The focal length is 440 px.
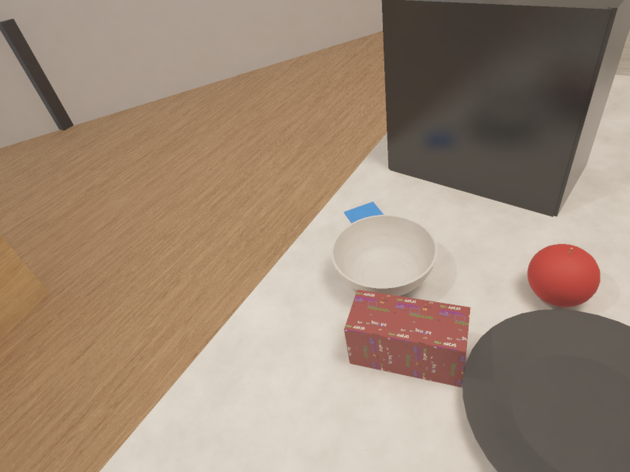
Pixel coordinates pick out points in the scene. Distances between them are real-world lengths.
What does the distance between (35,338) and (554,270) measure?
1.75 m

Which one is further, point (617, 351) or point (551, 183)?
point (551, 183)

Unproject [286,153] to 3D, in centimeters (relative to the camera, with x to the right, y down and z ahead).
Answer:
(-15.5, -44.3, 234.8)

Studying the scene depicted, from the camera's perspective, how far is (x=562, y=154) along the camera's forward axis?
2.059ft

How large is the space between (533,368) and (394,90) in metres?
0.48

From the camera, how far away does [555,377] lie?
0.50 metres

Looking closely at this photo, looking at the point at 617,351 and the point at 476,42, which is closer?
the point at 617,351

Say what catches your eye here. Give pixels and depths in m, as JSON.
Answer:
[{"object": "bowl", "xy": [384, 254], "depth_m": 0.682}, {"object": "box", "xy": [408, 337], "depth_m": 0.486}]

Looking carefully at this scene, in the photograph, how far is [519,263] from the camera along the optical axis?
638 mm

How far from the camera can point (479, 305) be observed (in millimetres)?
593

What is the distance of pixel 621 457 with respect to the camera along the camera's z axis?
431 millimetres

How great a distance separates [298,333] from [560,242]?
41.4 centimetres

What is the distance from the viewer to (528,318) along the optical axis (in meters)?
0.54

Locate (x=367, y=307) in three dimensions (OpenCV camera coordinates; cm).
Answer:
(6.3, 8.7, 52.4)

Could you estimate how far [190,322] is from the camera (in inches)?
61.78

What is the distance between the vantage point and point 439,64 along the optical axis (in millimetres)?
662

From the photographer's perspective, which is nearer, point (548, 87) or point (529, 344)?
point (529, 344)

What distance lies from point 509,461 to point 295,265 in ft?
1.29
